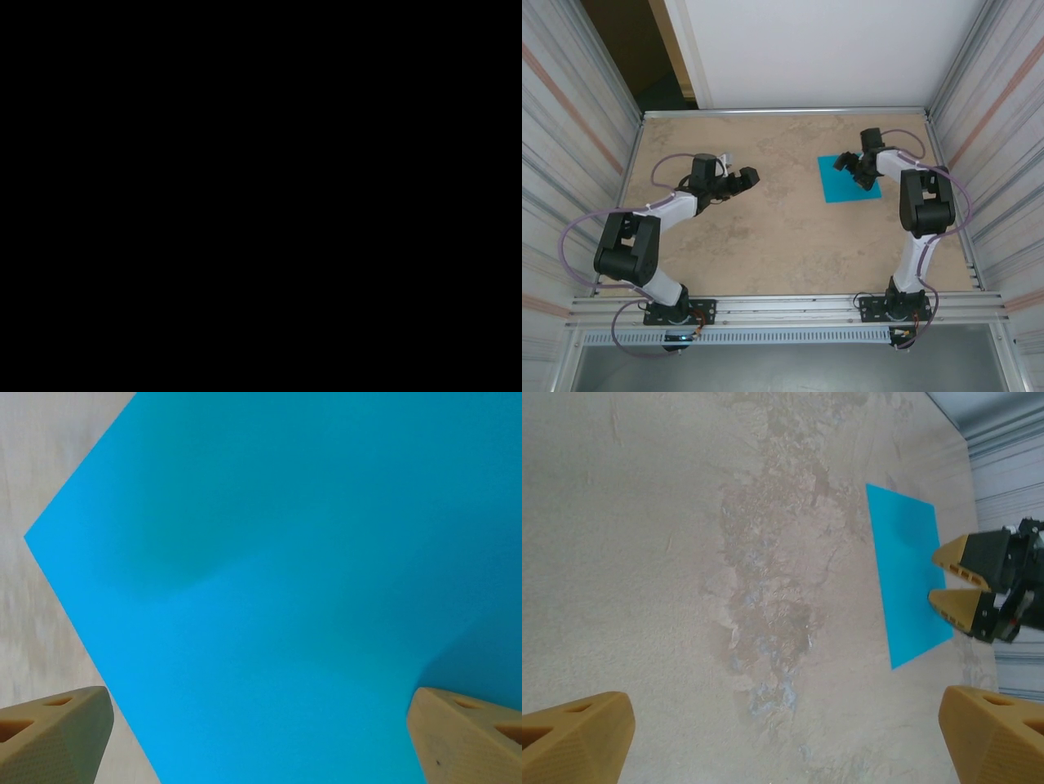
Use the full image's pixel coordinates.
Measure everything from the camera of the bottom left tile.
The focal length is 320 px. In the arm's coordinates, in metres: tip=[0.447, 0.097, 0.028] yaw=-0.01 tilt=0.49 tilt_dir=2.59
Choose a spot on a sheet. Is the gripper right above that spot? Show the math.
Sheet: at (285, 580)
Going straight down, the gripper lands at: (283, 674)
Gap right in the picture ≈ 0.001 m
Gap up in the picture ≈ 0.033 m
Picture right, in the arm's axes = (cos(yaw), sin(yaw)) = (cos(-0.01), sin(-0.01)) = (1.000, -0.010)
Picture up, in the arm's axes = (-sin(yaw), cos(yaw)) = (0.010, 1.000)
Move = gap right × picture right + gap up × picture up = 0.001 × (1.000, -0.010) + 0.033 × (0.010, 1.000) = (0.001, 0.033) m
Target = tip + move = (0.447, 0.097) + (0.001, 0.033) = (0.448, 0.130) m
Length of the move = √(0.001² + 0.033²) = 0.033 m
Lined up (within 0.02 m)? 0.033 ≥ 0.02, so no
